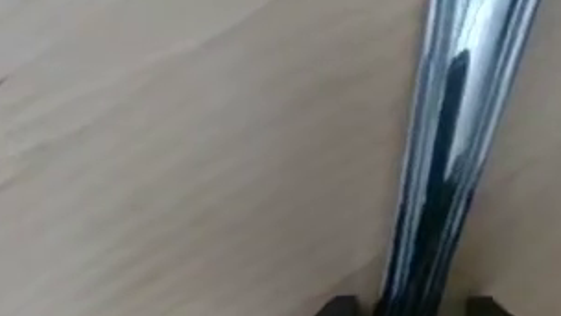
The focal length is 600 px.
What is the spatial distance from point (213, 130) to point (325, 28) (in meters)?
0.03

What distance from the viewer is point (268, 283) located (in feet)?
0.34

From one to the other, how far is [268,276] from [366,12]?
0.05m

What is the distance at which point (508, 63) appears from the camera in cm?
9.2

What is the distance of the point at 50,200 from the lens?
10.7cm

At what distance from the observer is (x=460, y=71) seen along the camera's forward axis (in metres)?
0.09

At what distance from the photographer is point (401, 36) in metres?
0.10

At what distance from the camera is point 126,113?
0.341 feet

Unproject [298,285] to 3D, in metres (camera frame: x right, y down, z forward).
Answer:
(0.003, 0.022, 0.102)

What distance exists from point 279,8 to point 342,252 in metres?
0.04

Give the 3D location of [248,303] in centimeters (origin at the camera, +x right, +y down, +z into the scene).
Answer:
(-0.5, 2.5, 10.4)

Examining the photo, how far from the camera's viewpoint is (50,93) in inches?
4.15

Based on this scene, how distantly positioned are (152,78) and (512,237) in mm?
65

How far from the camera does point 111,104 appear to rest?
10.4 centimetres
